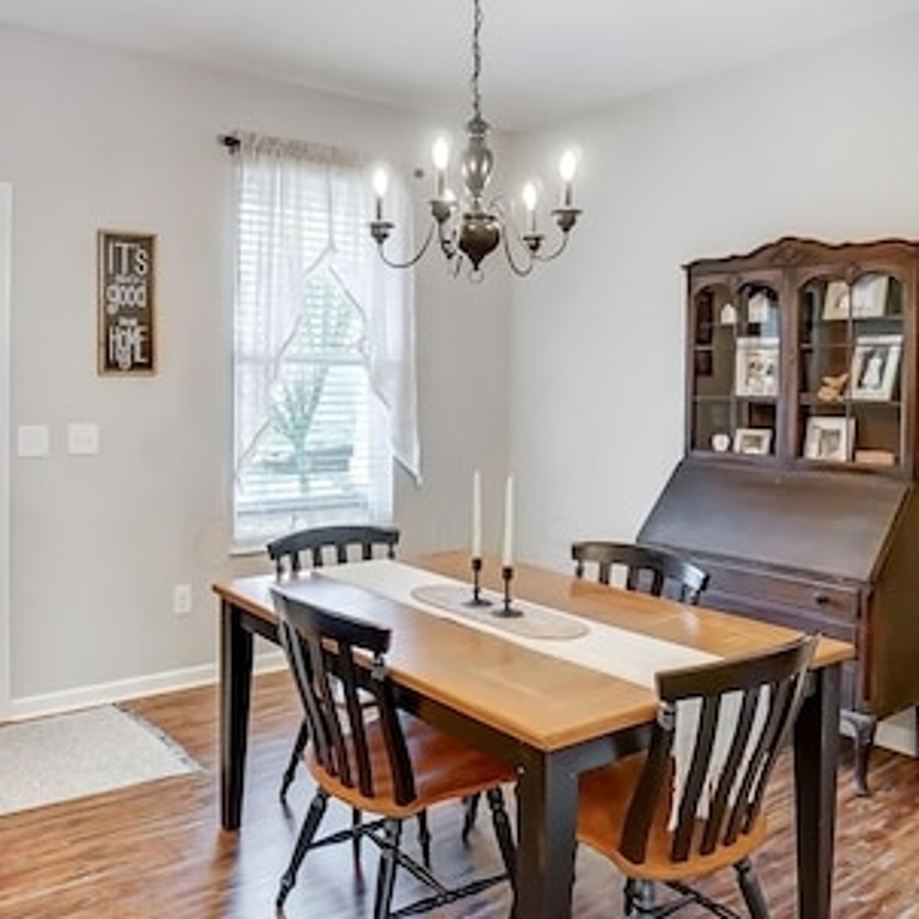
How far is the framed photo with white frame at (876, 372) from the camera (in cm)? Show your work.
Opposite edges: (876, 335), (876, 401)
Real size: about 23.4 cm
Apparent size = 401 - 335 = 66 px
Focal length: about 1070 px
Distance = focal length * real size / apparent size = 1070 * 23.4 / 66 = 379.4 cm
